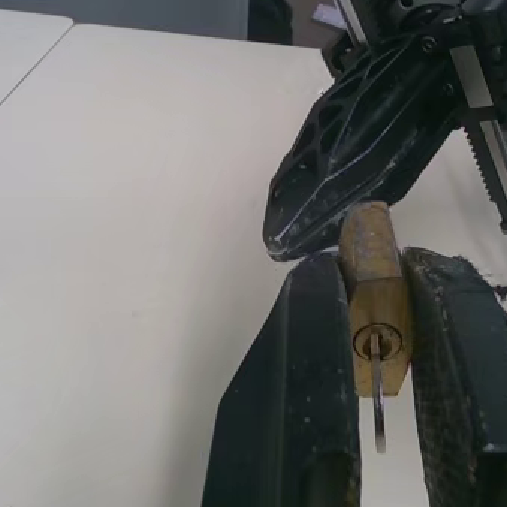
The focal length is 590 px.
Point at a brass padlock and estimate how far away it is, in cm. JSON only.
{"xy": [374, 290], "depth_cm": 9.4}
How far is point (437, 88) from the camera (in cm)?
15.5
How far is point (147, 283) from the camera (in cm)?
29.5
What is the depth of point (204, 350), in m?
0.267
